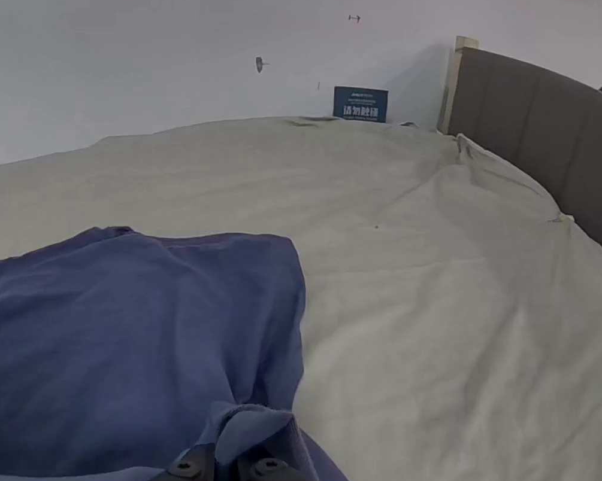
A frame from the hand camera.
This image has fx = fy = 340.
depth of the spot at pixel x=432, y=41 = 0.944 m
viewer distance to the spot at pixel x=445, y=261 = 0.436 m
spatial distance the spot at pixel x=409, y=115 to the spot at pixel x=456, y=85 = 0.193 m
